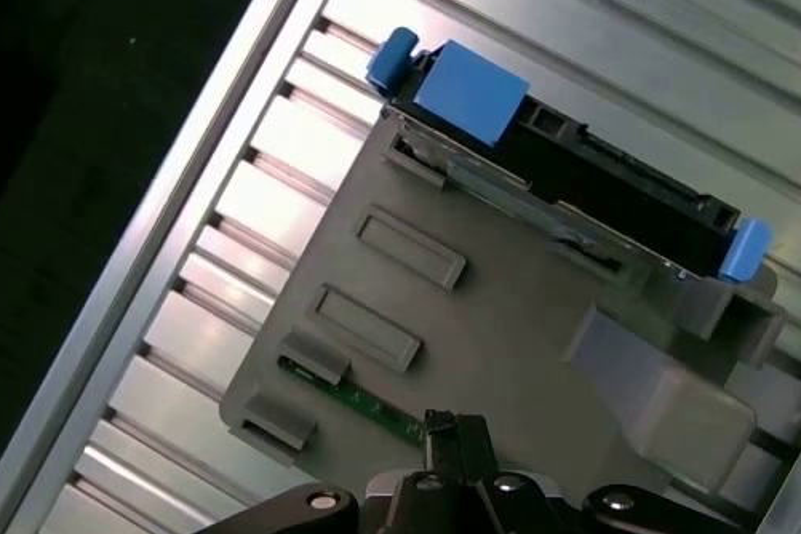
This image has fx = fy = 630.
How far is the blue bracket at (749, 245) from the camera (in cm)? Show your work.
Real size ≈ 1.8 cm
Edges: (734, 282), (760, 220)
Size in pixels = sqrt((760 - 734)^2 + (282 - 220)^2) = 67 px
Depth = focal length * real size / size in pixels = 630 * 1.8 / 67 = 16.9 cm
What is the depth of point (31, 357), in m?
1.181
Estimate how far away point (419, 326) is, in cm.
31.9
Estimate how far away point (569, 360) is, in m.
0.314
